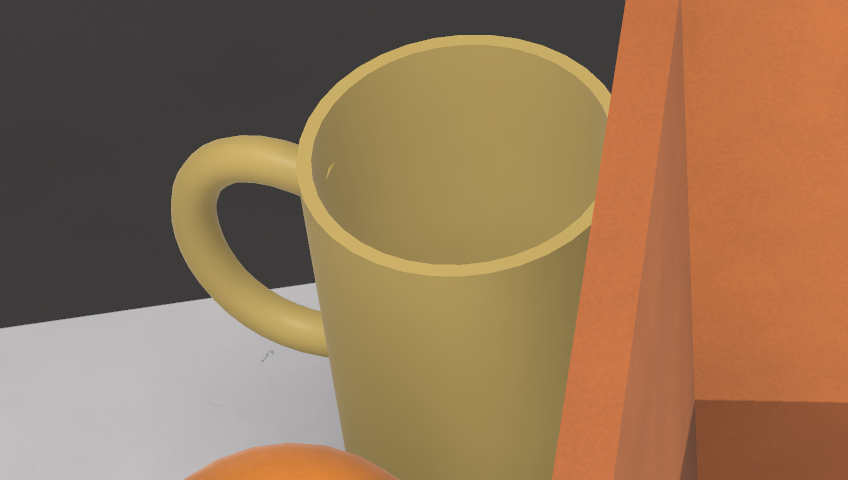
[request] Under 400 mm from the camera, the mug located at x=429, y=194? Format: JSON
[reply] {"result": false}
[request] Depth reading at point x=483, y=363 (millimetres)? Format: JSON
[reply] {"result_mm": 589}
[request] Tell me how far into the scene point x=14, y=321 sits, measured from the camera. Report lengths in millimetres. Format: JSON
[reply] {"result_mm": 822}
